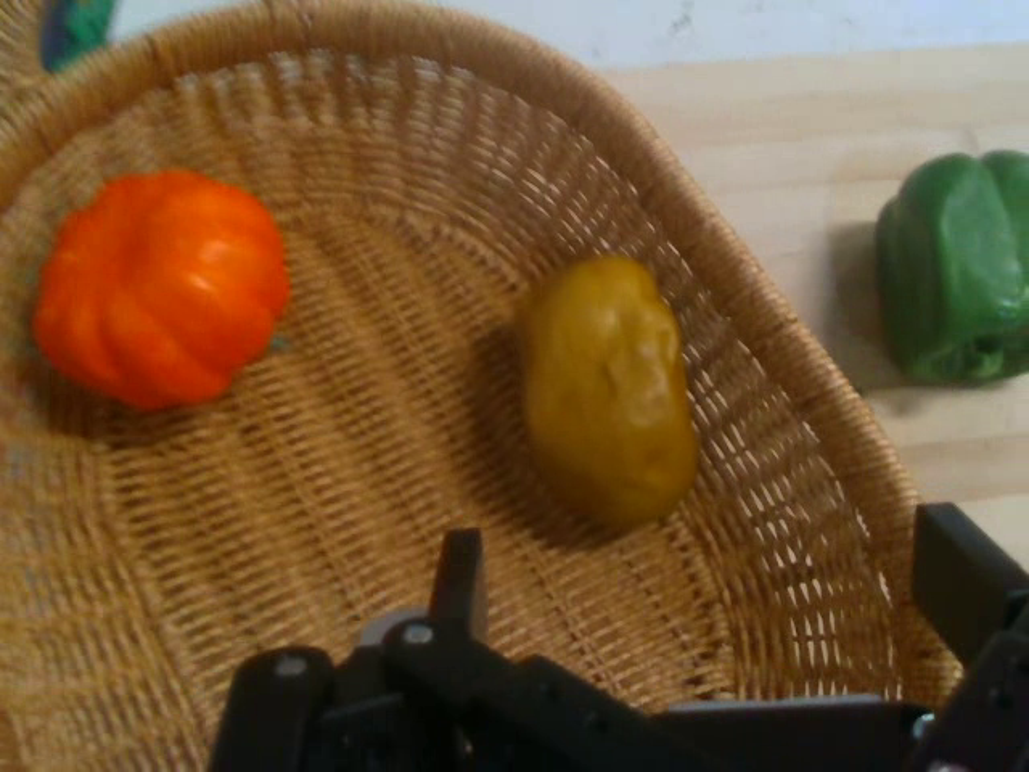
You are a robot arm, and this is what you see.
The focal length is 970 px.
Actual length of the smooth potato, please. 9.3 centimeters
So how far away from us is the ribbed orange tomato in this picture? 30.7 centimeters
Across, is the ribbed orange tomato bigger than 20 centimeters? No
How broad is the smooth potato? 5.4 centimeters
Camera distance of the smooth potato? 31.3 centimeters
